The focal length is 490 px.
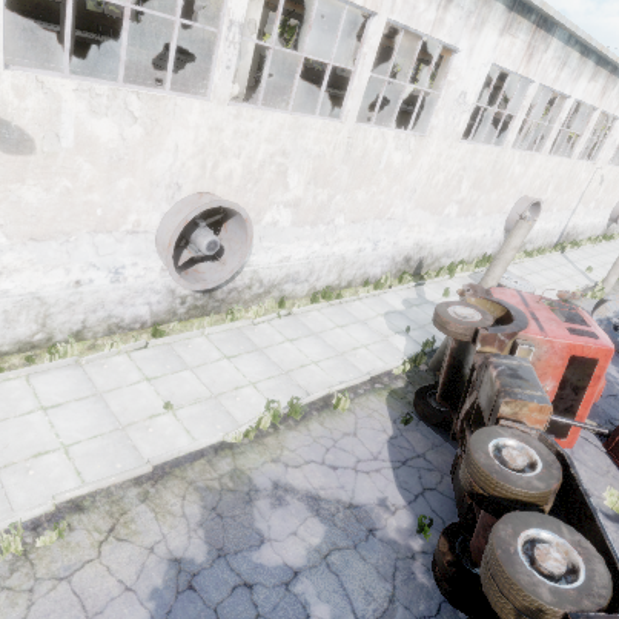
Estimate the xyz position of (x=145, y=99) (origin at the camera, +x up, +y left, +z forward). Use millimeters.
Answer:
(3872, 3009, 8817)

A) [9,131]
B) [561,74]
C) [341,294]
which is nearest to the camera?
[9,131]

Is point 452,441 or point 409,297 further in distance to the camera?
point 409,297

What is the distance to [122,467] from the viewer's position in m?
8.37

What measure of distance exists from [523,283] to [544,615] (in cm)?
1642

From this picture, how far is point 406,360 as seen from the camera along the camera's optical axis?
13082mm

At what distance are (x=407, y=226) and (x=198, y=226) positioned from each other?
8853mm

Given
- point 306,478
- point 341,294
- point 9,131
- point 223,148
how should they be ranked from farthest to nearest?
1. point 341,294
2. point 223,148
3. point 306,478
4. point 9,131

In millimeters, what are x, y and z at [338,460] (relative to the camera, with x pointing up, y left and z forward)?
(-2952, -583, 9900)

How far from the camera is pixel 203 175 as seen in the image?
1056cm

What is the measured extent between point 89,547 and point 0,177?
592cm

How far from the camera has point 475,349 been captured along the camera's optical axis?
10.3m

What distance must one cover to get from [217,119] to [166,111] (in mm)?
1159

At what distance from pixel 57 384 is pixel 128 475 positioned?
2608 mm

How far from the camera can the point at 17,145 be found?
25.8ft

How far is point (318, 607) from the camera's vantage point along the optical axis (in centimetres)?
732

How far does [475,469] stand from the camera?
696 centimetres

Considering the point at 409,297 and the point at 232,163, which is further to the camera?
the point at 409,297

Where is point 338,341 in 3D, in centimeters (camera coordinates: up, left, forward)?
(-87, -82, 1374)

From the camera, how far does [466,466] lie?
7.22 metres

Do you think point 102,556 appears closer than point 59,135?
Yes

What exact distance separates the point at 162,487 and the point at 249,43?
433 inches

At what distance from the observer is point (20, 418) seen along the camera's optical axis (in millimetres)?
8638
